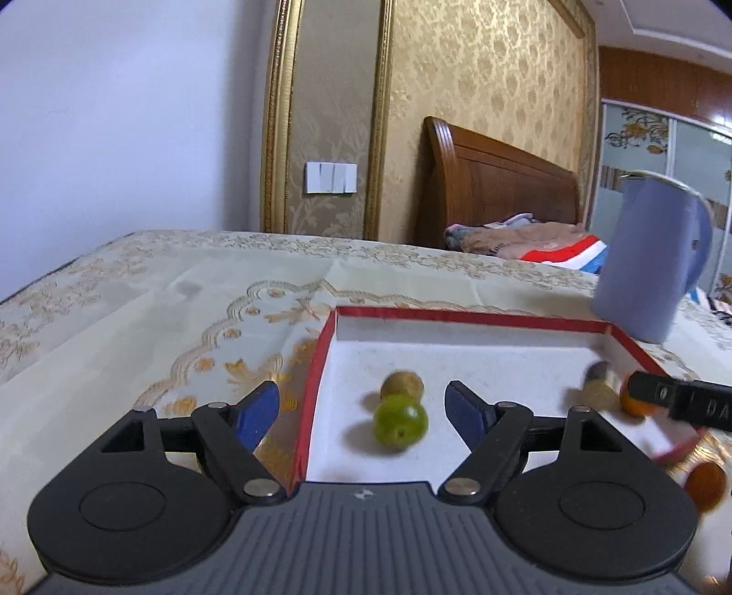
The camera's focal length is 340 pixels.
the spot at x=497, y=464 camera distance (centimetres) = 6.7
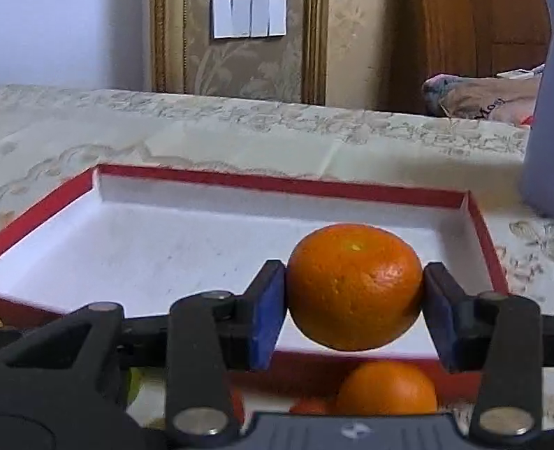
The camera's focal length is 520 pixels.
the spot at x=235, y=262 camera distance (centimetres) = 36.8
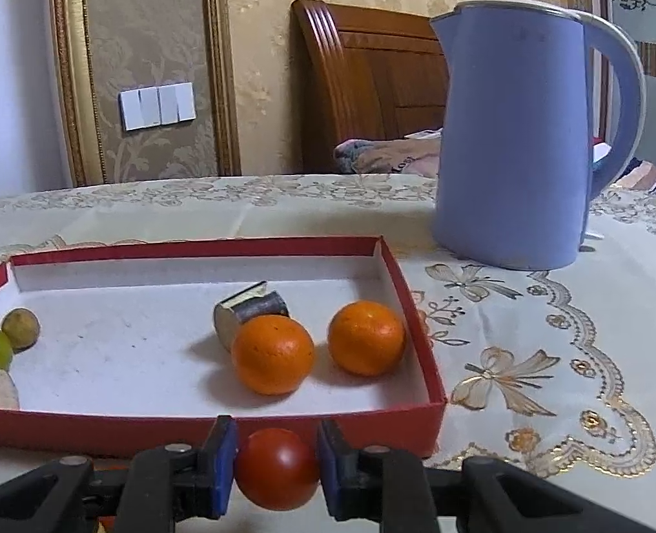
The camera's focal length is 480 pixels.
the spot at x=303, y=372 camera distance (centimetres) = 24.1
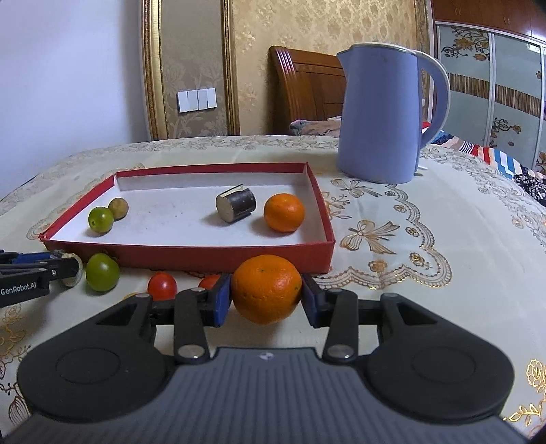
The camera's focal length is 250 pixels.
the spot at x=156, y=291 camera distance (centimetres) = 17.8
